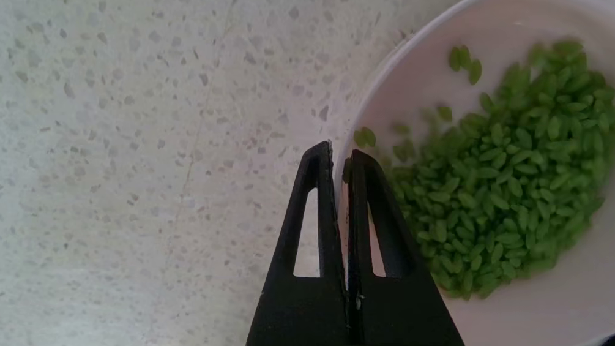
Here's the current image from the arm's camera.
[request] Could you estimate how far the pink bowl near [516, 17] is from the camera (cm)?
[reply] 13.0
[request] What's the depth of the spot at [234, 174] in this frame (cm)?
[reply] 15.9
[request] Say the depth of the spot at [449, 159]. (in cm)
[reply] 15.0
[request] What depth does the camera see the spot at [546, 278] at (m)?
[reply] 0.170
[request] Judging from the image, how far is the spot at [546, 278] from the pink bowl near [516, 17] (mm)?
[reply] 109
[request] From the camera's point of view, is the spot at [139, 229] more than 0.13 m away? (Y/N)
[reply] Y
